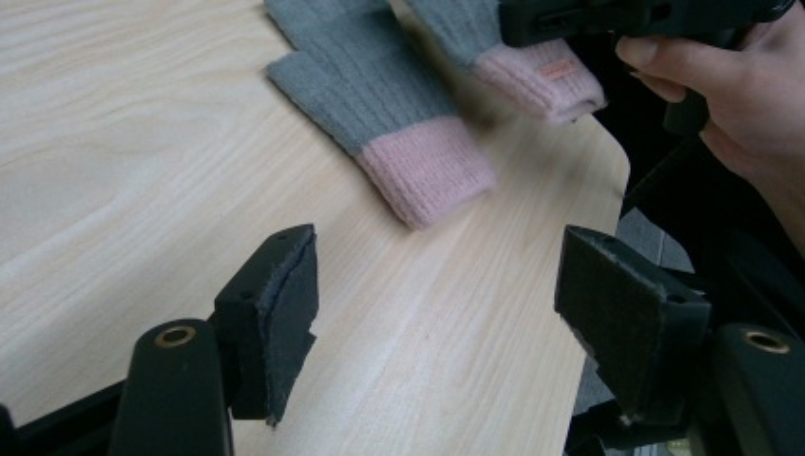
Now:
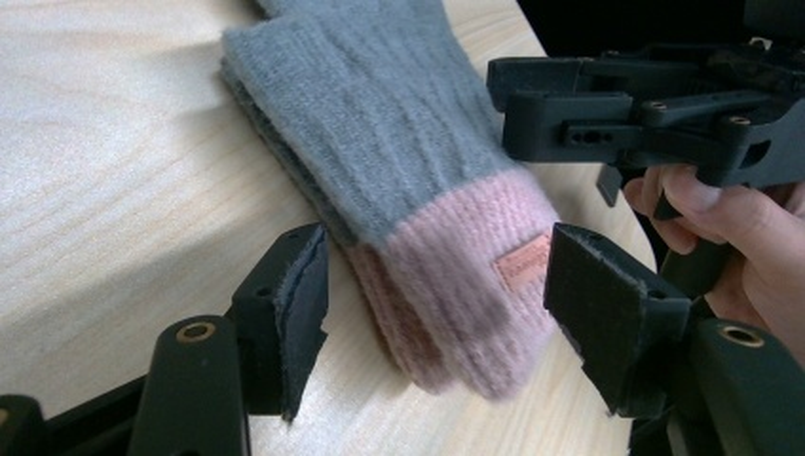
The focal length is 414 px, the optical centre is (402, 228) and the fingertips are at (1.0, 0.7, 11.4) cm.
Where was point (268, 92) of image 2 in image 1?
[296, 95]
